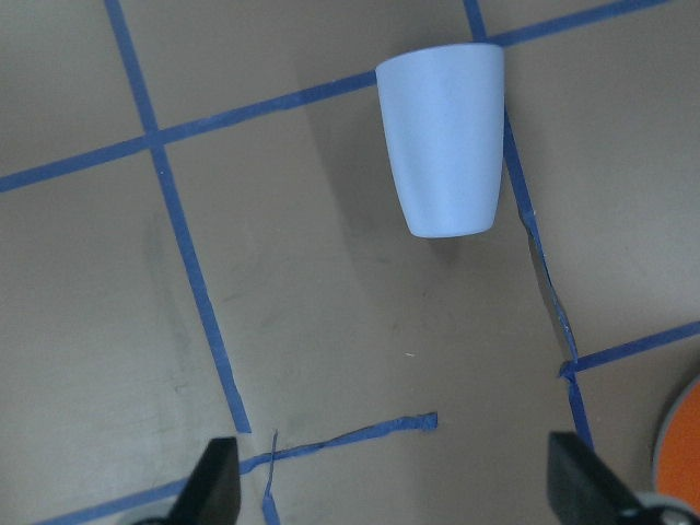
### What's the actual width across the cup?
I'd estimate 6.9 cm.

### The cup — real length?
It measures roughly 10.9 cm.

